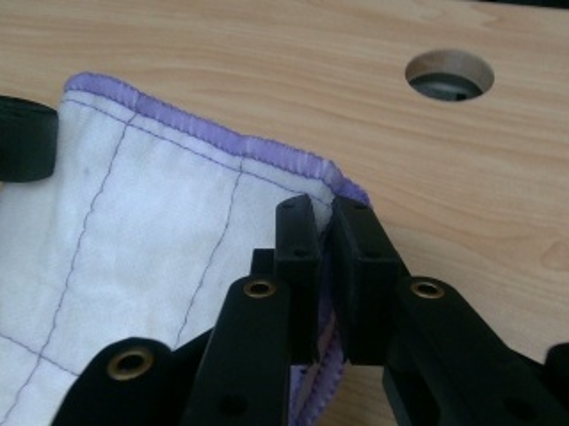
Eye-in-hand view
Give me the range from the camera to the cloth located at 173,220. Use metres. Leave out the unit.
0.111
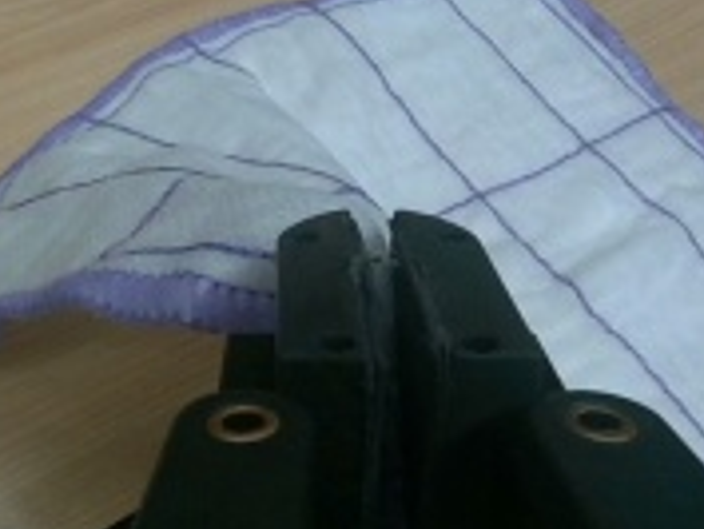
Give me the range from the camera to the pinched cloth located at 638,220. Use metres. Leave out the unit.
0.253
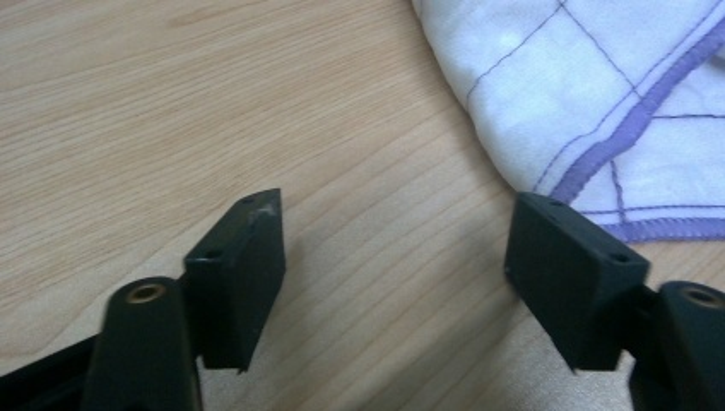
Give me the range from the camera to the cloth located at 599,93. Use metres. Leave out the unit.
0.118
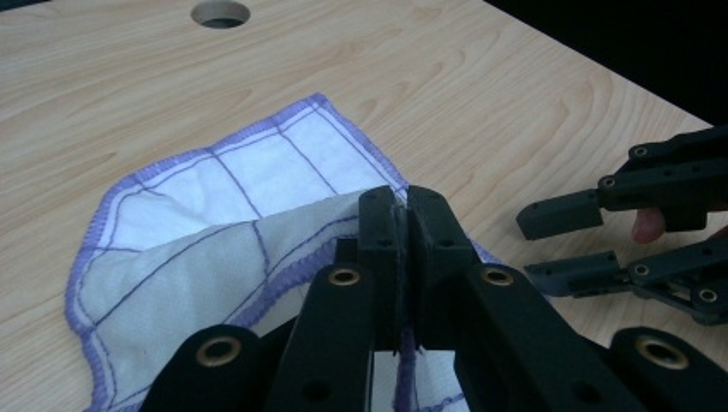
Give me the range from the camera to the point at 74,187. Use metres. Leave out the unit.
0.207
